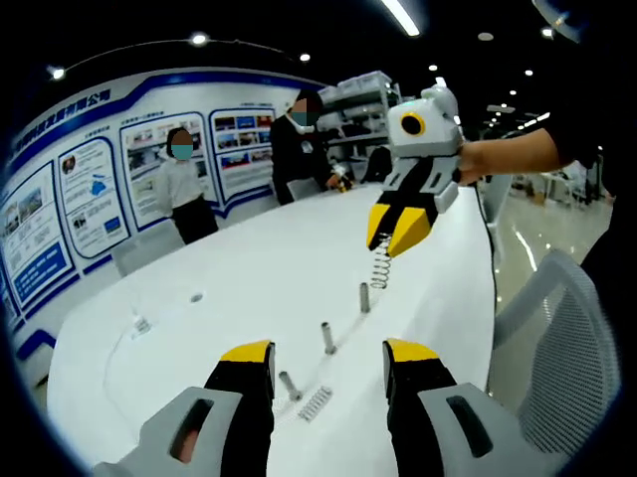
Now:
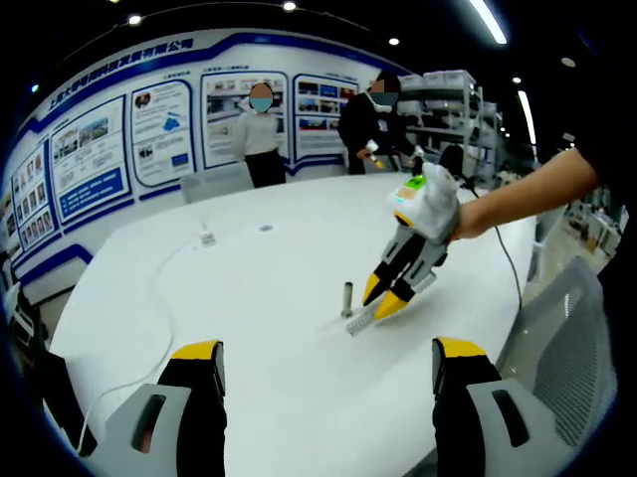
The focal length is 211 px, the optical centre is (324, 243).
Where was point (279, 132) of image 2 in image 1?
[201, 176]
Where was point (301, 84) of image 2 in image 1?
[217, 121]
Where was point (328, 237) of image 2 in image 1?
[260, 296]
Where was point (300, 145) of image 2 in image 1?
[225, 185]
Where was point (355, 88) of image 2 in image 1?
[272, 114]
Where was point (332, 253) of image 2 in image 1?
[267, 319]
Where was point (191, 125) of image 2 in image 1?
[117, 185]
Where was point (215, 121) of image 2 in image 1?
[139, 177]
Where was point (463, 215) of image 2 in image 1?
moved
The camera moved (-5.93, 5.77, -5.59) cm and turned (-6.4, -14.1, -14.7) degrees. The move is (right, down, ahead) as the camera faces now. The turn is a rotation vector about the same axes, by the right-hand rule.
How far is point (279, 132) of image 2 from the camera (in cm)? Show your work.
In image 1: (201, 176)
Lens distortion: too large to triangulate
Estimated depth ≈ 206.5 cm
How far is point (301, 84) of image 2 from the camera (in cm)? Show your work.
In image 1: (217, 121)
Lens distortion: too large to triangulate
Estimated depth ≈ 191.0 cm
